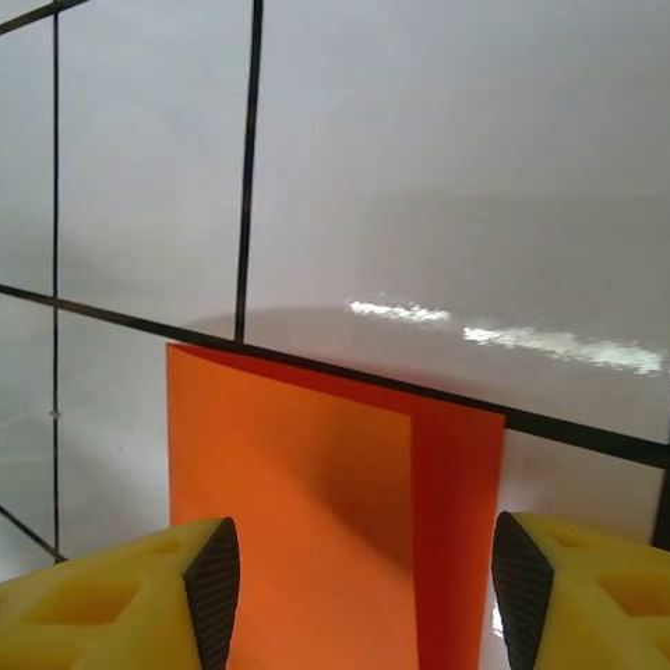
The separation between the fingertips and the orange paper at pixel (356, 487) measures 0.020 meters.
